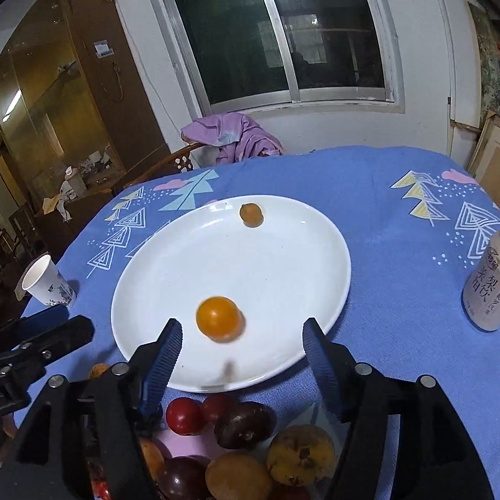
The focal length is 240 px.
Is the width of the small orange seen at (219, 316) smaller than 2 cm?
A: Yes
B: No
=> B
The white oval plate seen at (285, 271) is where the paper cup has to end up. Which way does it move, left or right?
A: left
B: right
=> B
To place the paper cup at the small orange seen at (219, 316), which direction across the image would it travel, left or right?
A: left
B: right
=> B
